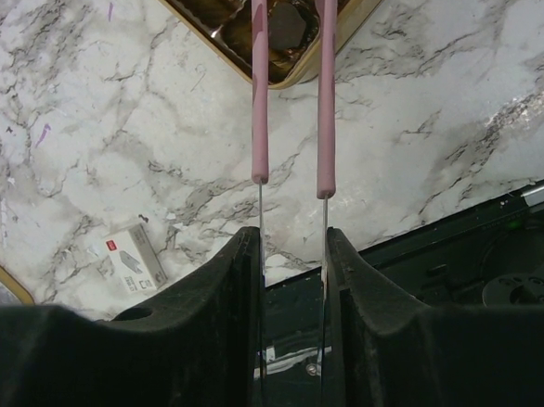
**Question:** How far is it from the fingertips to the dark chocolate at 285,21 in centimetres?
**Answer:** 13.9

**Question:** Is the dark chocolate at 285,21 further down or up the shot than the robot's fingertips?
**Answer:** up

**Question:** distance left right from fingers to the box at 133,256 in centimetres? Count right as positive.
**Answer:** -13.5

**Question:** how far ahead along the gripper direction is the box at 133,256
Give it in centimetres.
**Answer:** 8.3

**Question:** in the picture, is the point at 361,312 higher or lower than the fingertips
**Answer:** lower

